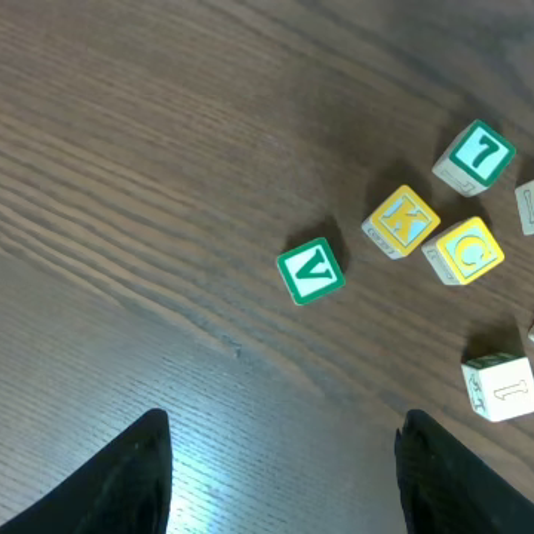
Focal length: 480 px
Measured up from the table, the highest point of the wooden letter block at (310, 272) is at 0.031 meters.
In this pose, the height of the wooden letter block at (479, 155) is 0.031 meters.
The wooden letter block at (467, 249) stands 0.031 meters high.
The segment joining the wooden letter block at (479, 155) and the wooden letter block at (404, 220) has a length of 0.058 meters.
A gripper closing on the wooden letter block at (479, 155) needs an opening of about 0.033 meters.
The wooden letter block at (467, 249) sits 0.270 meters from the camera.
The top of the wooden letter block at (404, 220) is 0.031 meters above the table.
